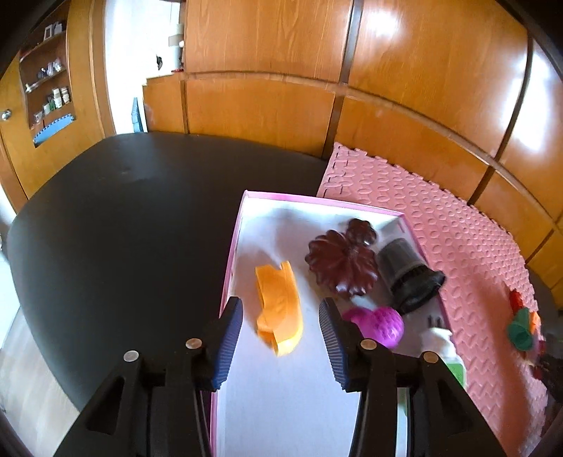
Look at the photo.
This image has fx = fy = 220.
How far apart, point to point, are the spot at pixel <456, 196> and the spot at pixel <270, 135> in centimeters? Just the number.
46.2
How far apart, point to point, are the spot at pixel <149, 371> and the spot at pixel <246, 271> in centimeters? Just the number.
12.5
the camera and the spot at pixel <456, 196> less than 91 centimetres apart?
Yes.
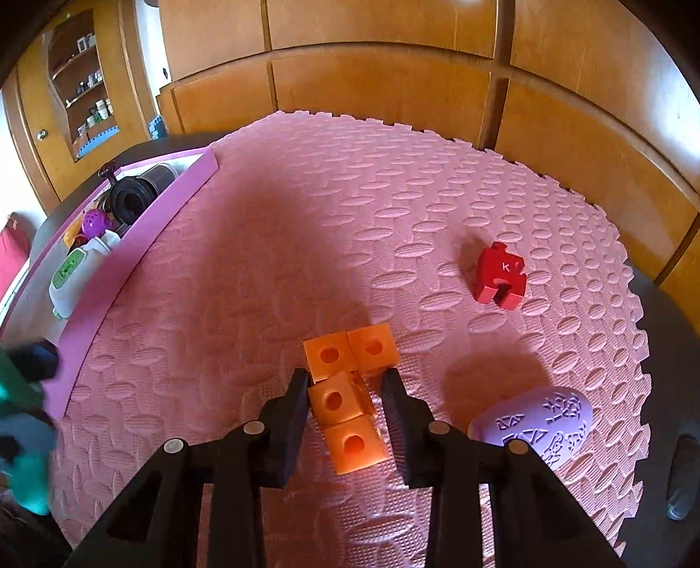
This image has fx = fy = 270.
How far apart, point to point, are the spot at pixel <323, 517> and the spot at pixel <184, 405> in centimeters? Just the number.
8.8
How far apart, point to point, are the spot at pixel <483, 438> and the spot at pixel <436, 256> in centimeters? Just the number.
12.2
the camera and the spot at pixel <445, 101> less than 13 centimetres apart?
No.
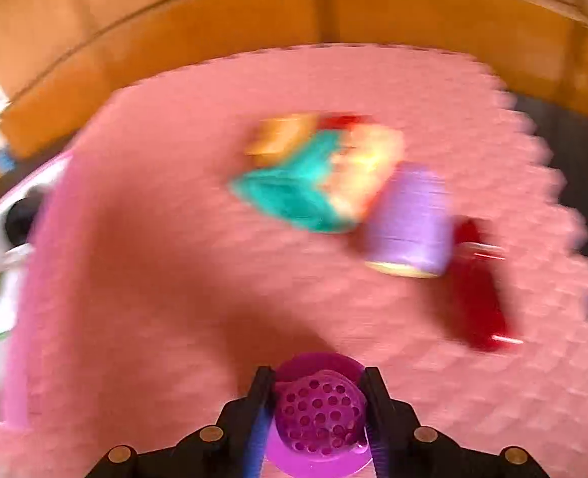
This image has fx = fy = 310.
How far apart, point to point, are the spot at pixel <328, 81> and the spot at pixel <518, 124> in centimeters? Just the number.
19.9
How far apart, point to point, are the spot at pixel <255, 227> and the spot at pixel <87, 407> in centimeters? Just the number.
16.1
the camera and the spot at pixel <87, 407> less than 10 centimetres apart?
No.
